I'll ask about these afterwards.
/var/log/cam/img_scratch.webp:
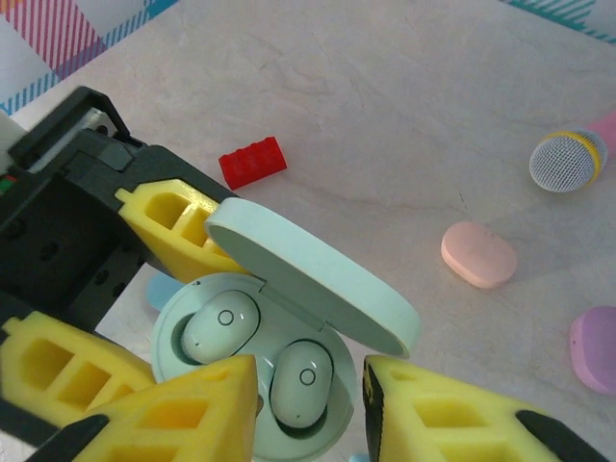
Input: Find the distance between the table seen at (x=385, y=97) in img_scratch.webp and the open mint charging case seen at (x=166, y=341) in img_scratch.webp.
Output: roughly 0.388 m
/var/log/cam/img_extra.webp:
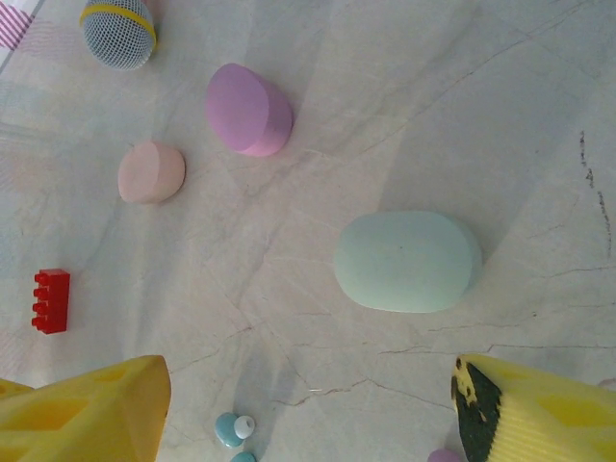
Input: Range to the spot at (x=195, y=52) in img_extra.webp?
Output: 0.274 m or so.
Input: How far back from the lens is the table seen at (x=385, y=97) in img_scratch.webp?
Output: Looks like 0.419 m.
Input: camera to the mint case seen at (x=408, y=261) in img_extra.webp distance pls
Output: 0.147 m or so.
